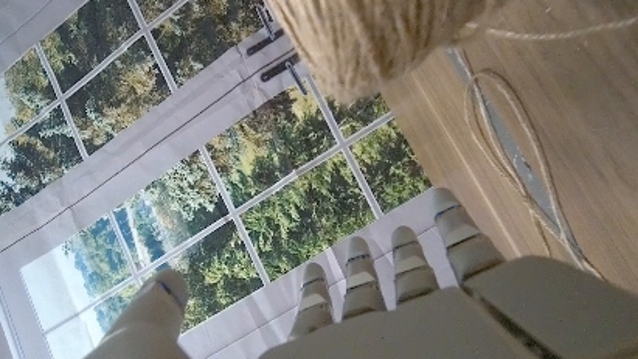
Q: How much distance separates the camera from point (230, 243)? Roughly is fine.
A: ~539 mm.
Q: How much distance separates the camera from point (145, 215)? Roughly is fine.
A: ~563 mm.
Q: How much distance separates the camera from point (618, 5)? Roughly is fine.
A: ~140 mm.
Q: How much distance separates the camera from point (31, 47)? Roughly is fine.
A: ~644 mm.
